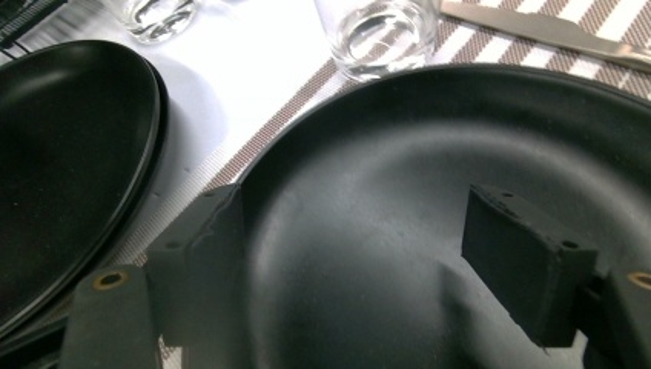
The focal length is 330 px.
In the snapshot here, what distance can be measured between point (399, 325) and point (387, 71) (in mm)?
134

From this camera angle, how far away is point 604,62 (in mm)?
173

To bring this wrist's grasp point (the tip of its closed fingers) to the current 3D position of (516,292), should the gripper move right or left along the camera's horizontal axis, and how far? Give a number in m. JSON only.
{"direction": "right", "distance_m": 0.036}

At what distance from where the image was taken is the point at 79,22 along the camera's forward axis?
0.327 metres

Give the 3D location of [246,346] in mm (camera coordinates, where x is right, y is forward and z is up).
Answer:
(-31, 133, -65)

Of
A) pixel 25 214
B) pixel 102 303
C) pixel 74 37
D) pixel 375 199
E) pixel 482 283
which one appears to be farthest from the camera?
pixel 74 37

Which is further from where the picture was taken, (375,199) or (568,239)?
(375,199)

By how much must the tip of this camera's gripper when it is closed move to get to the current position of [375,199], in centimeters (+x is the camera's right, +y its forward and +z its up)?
(1.5, 4.6, -0.1)

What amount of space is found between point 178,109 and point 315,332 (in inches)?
6.99

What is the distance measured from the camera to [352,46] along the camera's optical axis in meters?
0.181

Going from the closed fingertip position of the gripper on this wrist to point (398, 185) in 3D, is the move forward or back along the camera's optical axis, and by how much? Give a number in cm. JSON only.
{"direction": "forward", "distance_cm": 4.6}

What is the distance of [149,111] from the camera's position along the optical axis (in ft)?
0.624

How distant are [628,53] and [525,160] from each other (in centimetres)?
8.9

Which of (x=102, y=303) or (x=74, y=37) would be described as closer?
(x=102, y=303)

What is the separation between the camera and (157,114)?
183 millimetres

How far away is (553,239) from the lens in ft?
0.224

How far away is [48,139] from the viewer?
221 mm

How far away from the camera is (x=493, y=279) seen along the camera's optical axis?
0.087 meters

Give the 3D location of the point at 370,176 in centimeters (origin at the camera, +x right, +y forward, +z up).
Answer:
(2.2, 16.3, 0.4)

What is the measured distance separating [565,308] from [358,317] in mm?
82

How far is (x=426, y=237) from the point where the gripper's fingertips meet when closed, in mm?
51

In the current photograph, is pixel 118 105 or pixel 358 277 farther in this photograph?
pixel 118 105

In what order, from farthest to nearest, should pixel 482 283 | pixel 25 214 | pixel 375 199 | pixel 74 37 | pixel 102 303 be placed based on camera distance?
1. pixel 74 37
2. pixel 25 214
3. pixel 375 199
4. pixel 482 283
5. pixel 102 303

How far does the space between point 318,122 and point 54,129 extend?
189mm

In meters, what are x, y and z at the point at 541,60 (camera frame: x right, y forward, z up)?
(0.119, 0.182, 0.068)

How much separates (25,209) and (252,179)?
0.490 ft

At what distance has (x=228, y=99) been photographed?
0.741ft
